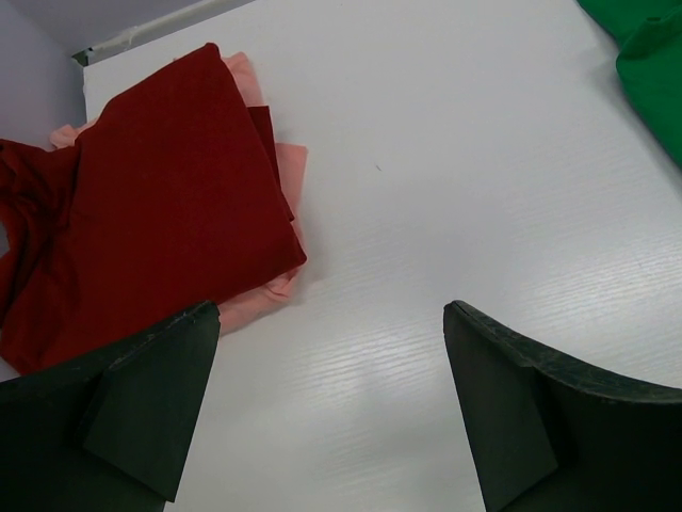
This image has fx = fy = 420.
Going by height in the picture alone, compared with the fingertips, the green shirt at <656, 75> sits higher.
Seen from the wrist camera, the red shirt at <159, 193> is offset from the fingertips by 13.9 centimeters to the left.
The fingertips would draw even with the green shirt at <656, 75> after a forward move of 24.0 centimeters.
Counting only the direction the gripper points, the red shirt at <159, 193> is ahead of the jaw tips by 16.7 centimeters.
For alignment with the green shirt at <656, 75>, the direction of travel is right.
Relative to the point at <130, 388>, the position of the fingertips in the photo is higher.
